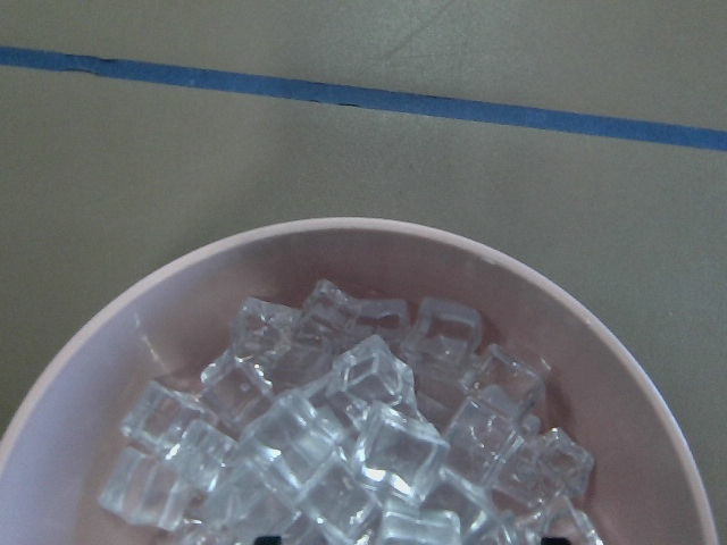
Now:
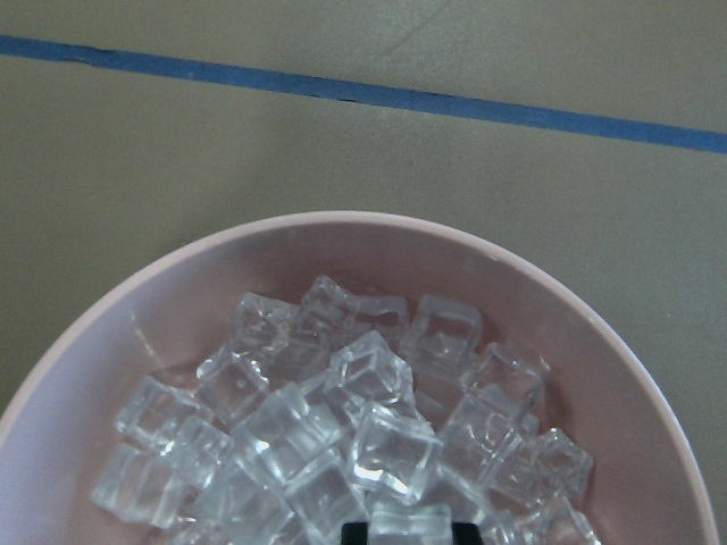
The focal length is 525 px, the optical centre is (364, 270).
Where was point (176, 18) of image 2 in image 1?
[177, 26]
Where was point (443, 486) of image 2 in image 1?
[445, 488]
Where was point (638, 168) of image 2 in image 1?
[639, 168]
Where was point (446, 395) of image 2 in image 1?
[448, 396]
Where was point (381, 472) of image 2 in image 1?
[384, 473]
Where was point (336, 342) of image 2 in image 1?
[338, 345]
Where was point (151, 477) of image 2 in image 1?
[158, 480]
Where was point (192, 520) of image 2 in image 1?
[198, 522]
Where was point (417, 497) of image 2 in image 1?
[421, 498]
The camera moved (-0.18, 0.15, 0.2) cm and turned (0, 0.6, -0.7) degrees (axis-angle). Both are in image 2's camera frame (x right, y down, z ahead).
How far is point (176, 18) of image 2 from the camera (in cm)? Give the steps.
In image 1: (177, 26)
Lens distortion: small
Without the rotation = (177, 26) rotated by (0, -0.6, 0.7) degrees = (174, 23)
Shift in y = 23 - 18 = 5 px, too small to triangulate
Depth by eye ~ 25.8 cm
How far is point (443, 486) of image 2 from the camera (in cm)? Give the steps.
In image 1: (445, 488)
Lens distortion: small
Without the rotation = (445, 488) rotated by (0, -0.6, 0.7) degrees = (437, 489)
Shift in x = 437 - 443 = -6 px, too small to triangulate
Depth by eye ~ 17.5 cm
